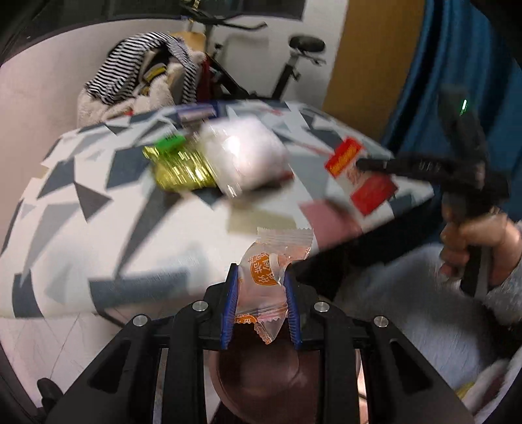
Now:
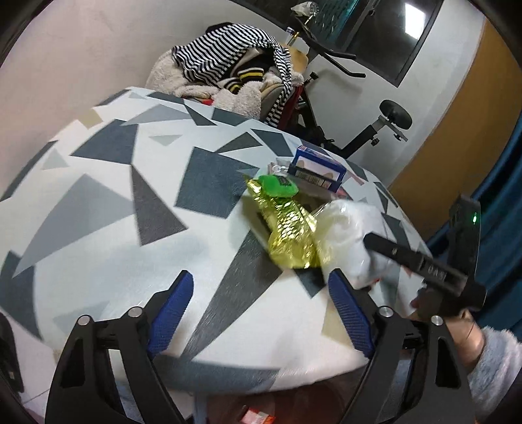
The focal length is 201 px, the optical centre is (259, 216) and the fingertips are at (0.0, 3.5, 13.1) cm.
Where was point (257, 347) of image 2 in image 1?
[166, 254]
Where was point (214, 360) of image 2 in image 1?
[135, 274]
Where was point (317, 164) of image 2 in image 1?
[194, 112]
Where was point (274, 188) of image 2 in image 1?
[164, 145]
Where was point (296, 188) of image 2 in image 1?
[182, 137]
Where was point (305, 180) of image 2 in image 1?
[190, 128]
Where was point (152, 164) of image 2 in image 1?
[87, 175]
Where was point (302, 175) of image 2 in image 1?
[185, 126]
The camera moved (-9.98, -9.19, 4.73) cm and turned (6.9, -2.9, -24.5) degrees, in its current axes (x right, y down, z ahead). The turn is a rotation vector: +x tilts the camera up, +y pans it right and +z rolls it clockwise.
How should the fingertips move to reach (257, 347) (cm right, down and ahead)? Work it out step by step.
In image 1: (166, 254)
Lens distortion: too large to triangulate
Estimated depth ≈ 14.6 cm
Right of the camera ≈ -0.1 cm
Down from the camera ≈ 11.2 cm
Offset = (right, down, depth) - fingertips = (-0.1, 11.2, 14.6) - (0.0, 3.5, 13.1) = (-0.1, 7.7, 1.5) cm
Between the fingers? no
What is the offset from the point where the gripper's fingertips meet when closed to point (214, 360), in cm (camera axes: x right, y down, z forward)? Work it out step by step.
In image 1: (135, 274)
Lens distortion: too large to triangulate
Estimated depth ≈ 12.5 cm
Right of the camera ≈ -3.5 cm
Down from the camera ≈ 11.2 cm
Offset = (right, down, depth) - fingertips = (-3.5, 11.2, 12.5) - (0.0, 3.5, 13.1) = (-3.5, 7.7, -0.6) cm
Between the fingers? no
